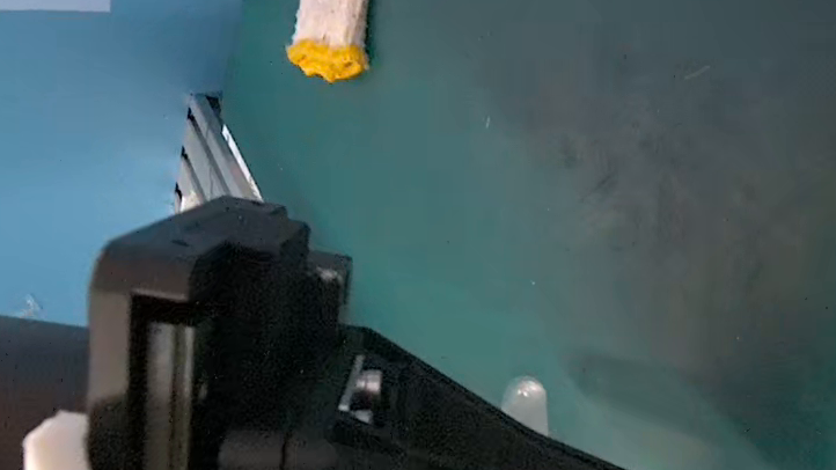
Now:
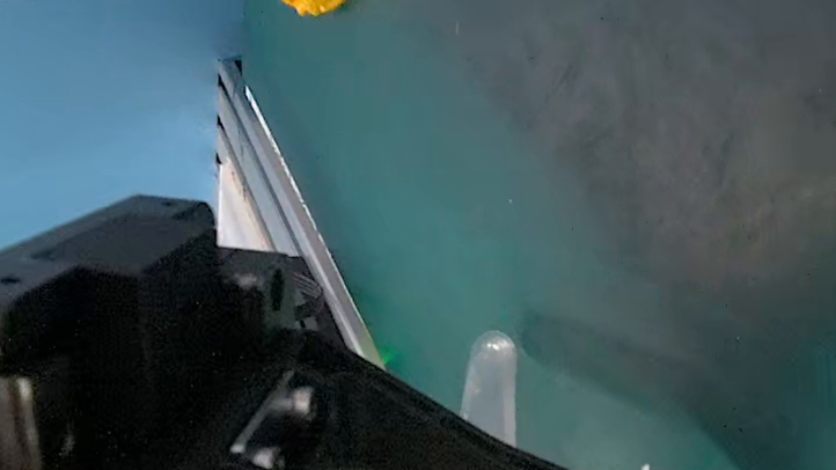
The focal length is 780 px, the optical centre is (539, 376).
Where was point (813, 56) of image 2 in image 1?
[835, 211]
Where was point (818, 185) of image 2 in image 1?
[834, 313]
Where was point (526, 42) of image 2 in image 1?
[560, 148]
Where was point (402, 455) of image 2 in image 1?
moved
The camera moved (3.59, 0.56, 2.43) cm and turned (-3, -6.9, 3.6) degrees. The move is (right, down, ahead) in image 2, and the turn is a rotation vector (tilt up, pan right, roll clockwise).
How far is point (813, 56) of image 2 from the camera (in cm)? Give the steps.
Same point in image 1: (835, 211)
Lens distortion: small, but non-square pixels can throw off triangulation
Depth by eye ≈ 14.2 cm
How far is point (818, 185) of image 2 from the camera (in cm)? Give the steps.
Same point in image 1: (834, 313)
Lens distortion: small, but non-square pixels can throw off triangulation
Depth by eye ≈ 14.4 cm
